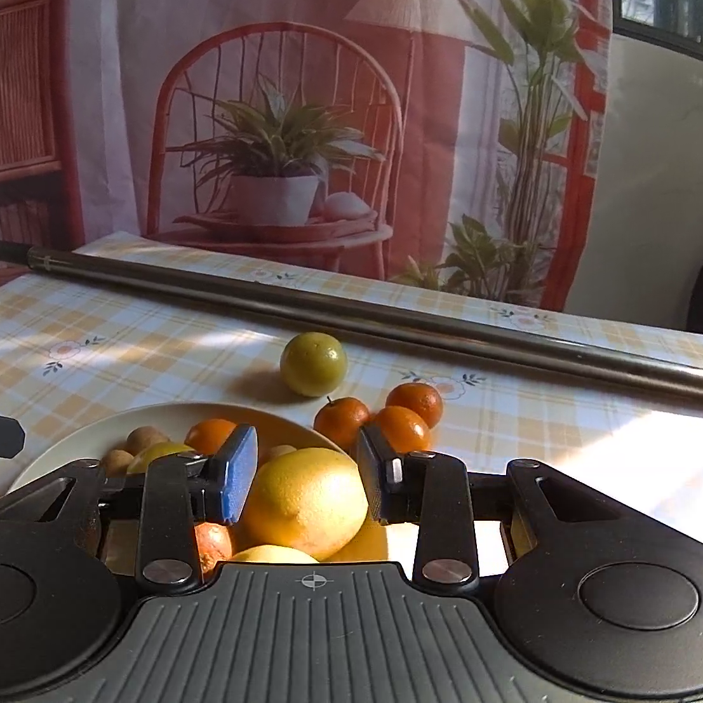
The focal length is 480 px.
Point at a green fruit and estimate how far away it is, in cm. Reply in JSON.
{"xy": [312, 363], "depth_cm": 32.4}
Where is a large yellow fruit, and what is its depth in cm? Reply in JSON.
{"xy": [306, 502], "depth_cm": 19.0}
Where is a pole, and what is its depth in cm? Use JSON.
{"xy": [394, 322], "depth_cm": 40.0}
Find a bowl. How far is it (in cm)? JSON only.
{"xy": [75, 442], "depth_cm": 24.9}
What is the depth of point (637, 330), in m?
0.448
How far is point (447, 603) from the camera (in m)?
0.051
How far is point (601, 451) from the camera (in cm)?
28.0
